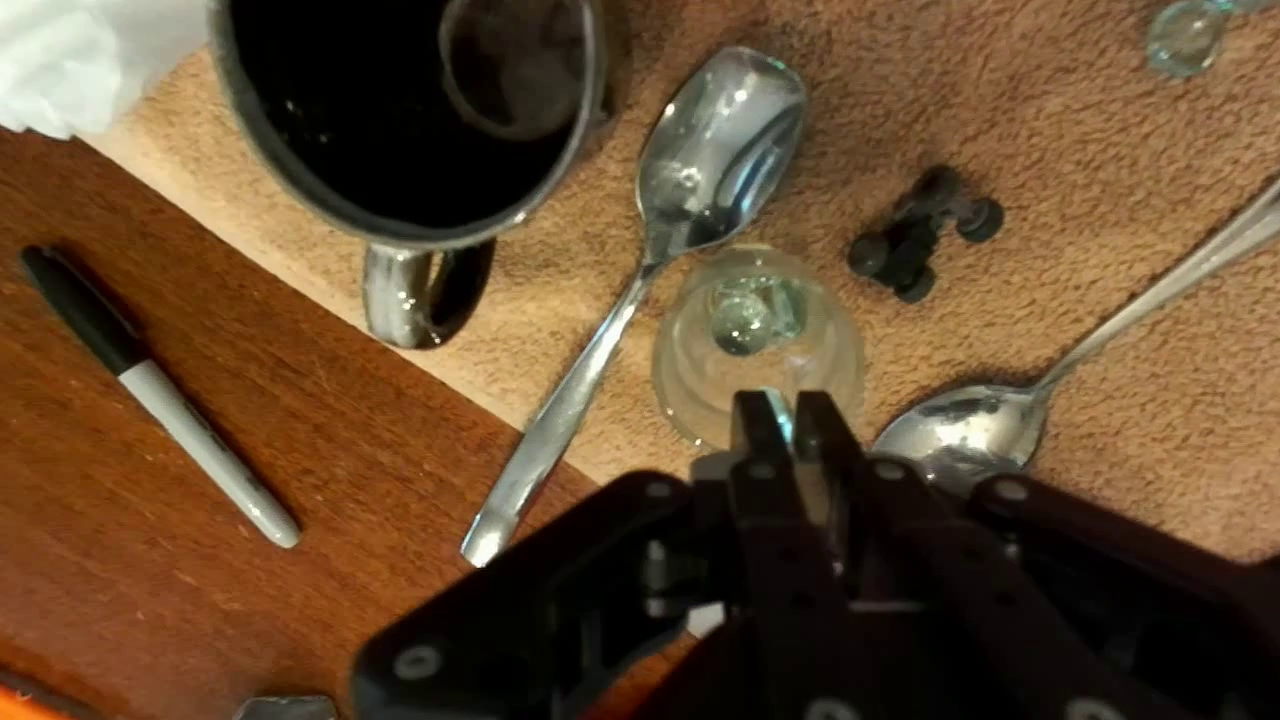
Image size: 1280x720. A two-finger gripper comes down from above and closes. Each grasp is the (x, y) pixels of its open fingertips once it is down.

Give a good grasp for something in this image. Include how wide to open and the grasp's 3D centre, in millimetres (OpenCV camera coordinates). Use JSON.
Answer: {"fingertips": [[144, 421], [201, 383]], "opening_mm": 32, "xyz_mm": [-176, 15, 273]}

